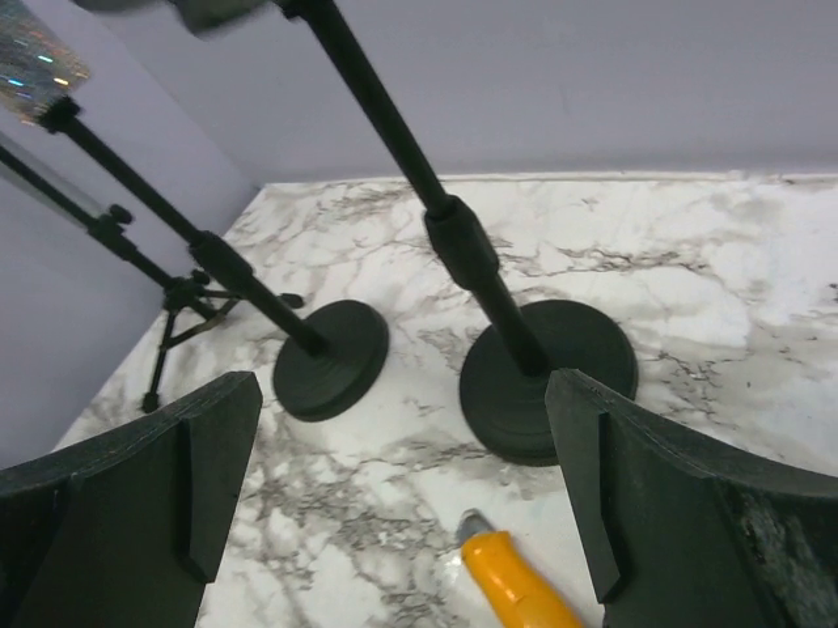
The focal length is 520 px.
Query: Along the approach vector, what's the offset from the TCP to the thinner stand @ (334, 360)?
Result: 15.2 centimetres
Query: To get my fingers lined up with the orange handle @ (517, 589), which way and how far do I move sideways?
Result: right by 5.1 centimetres
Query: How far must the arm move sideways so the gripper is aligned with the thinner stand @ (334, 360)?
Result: left by 6.1 centimetres
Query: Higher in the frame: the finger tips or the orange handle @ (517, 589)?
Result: the finger tips
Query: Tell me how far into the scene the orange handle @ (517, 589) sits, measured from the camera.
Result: 24.2 centimetres
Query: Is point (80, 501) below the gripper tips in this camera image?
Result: yes
